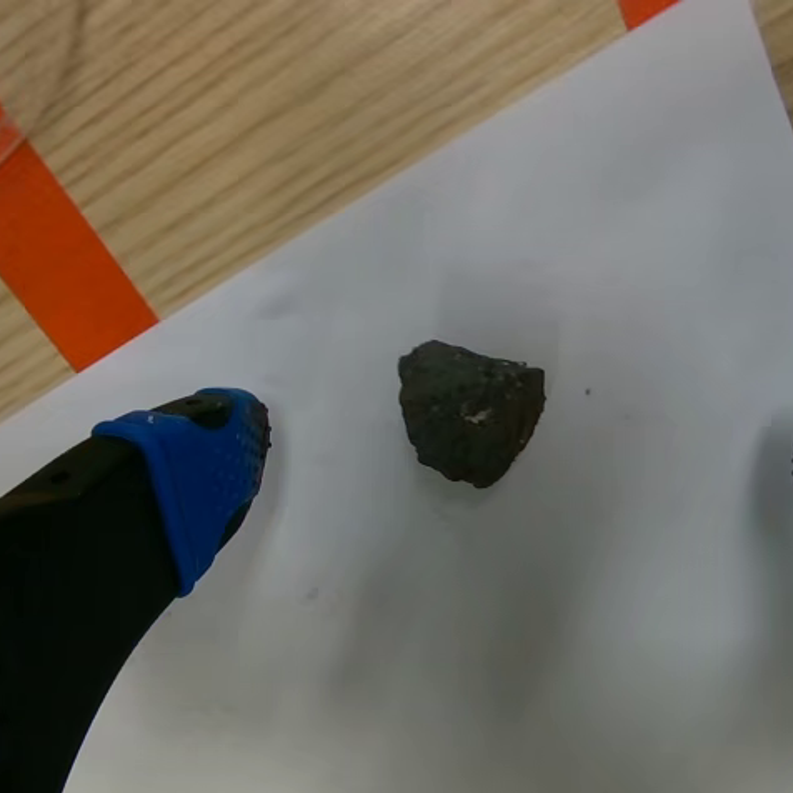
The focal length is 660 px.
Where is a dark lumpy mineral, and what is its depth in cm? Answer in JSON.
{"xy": [472, 407], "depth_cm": 10.9}
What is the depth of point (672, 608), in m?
0.14
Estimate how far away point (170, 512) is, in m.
0.09
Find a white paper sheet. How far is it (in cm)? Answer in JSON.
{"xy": [620, 623], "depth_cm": 14.5}
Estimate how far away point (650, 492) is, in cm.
13.4
